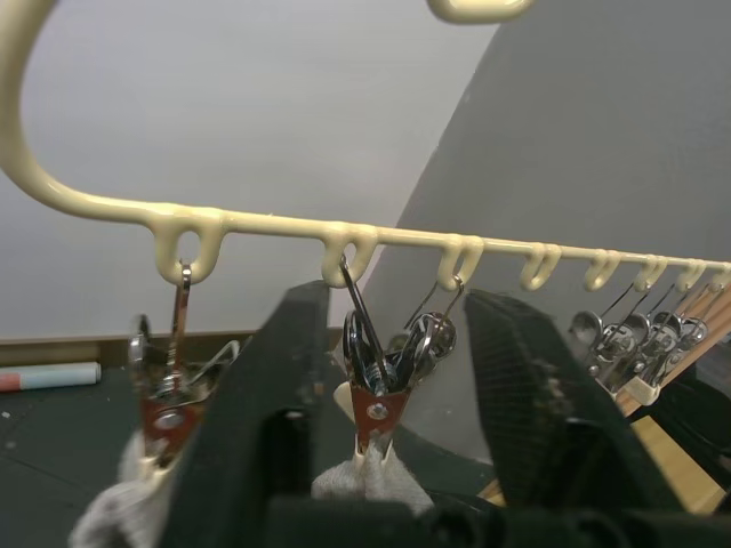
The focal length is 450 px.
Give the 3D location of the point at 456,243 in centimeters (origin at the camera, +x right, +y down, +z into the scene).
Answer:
(3.1, -1.0, 15.5)

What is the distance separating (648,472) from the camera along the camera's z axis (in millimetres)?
60

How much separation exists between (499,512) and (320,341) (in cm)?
3.9

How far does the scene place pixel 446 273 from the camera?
0.512 ft

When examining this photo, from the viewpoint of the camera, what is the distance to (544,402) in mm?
68

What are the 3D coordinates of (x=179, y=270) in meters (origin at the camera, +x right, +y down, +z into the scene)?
(-0.048, -0.001, 0.116)

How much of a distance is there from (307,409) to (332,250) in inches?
2.83

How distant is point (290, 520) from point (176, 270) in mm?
84

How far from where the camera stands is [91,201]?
0.109 m

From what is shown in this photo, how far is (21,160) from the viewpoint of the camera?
0.318 ft

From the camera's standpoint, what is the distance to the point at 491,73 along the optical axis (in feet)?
2.779

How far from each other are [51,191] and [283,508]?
9.4 centimetres

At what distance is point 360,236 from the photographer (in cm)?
13.4

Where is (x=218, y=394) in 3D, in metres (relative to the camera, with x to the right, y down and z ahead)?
(-0.021, 0.018, 0.066)

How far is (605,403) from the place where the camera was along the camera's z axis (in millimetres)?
68

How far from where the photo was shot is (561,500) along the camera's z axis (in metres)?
0.068
